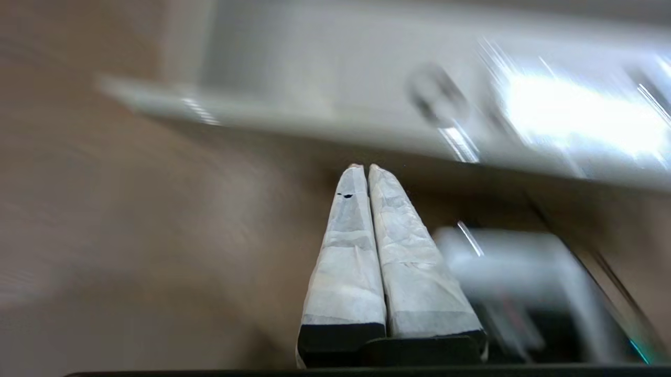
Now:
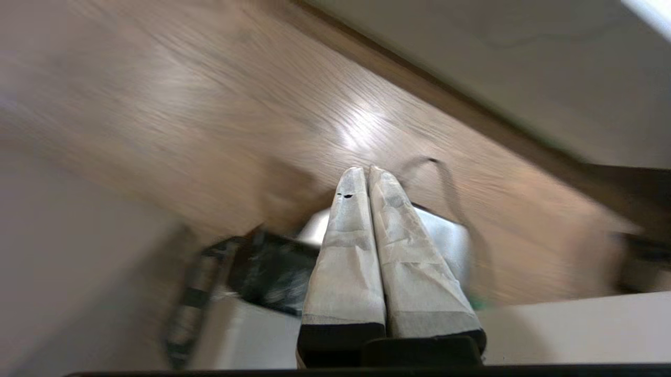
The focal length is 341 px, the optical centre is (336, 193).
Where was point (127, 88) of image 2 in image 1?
[192, 212]
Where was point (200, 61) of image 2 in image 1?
[248, 167]
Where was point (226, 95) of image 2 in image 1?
[279, 190]
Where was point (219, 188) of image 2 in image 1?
[295, 285]
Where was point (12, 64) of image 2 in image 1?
[102, 223]
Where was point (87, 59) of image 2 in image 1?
[155, 198]
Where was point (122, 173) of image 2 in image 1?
[203, 294]
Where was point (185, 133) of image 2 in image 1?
[251, 239]
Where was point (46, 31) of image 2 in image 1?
[122, 187]
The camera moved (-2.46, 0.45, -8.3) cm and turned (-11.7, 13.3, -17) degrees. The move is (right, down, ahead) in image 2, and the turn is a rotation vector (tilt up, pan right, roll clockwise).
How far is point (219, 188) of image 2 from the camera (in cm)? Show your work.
Match in image 1: (295, 285)
Lens distortion: small
Corrected for the turn = (295, 285) rotated by (11.7, -13.3, 17) degrees = (198, 189)
Parallax in x = 198 - 219 = -21 px
Pixels from centre = 198 - 336 = -138 px
Depth = (focal length * move right - pixels from centre * move ahead) / parallax = (341 * (-2.46) - (-138) * (-8.3)) / (-21) = (-838.86 - 1145.4) / (-21) = -1984.26 / (-21) = 94.5 cm
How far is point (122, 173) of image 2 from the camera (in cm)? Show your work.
Match in image 1: (203, 294)
Lens distortion: small
Corrected for the turn = (203, 294) rotated by (11.7, -13.3, 17) degrees = (90, 171)
Parallax in x = 90 - 122 = -32 px
Pixels from centre = 90 - 336 = -246 px
Depth = (focal length * move right - pixels from centre * move ahead) / parallax = (341 * (-2.46) - (-246) * (-8.3)) / (-32) = (-838.86 - 2041.8) / (-32) = -2880.66 / (-32) = 90.0 cm
